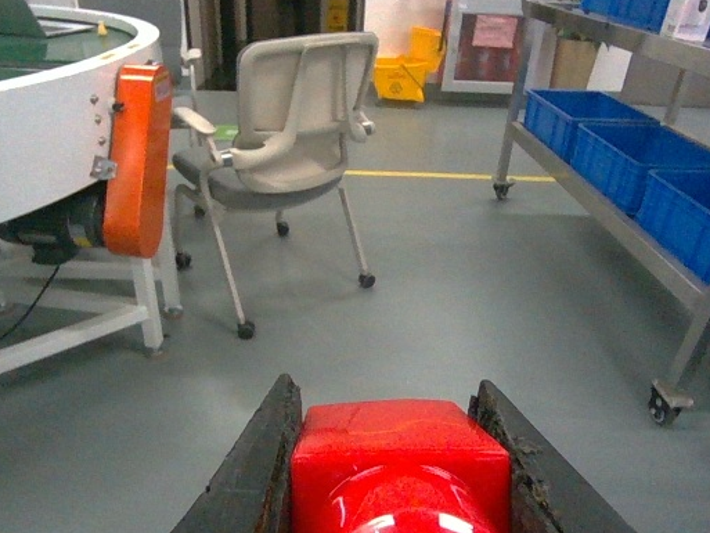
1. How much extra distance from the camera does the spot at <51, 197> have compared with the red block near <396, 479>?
Around 102 centimeters.
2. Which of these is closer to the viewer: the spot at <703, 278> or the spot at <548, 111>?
The spot at <703, 278>.
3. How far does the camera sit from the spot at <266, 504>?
Around 7 centimeters.
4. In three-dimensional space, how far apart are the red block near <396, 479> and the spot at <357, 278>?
Around 198 centimeters.
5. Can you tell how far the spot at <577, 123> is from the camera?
Around 203 centimeters.
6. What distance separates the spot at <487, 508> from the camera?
Around 8 centimeters.
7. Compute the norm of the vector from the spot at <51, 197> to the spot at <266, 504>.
Around 120 centimeters.
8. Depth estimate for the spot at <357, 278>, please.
Around 205 centimeters.
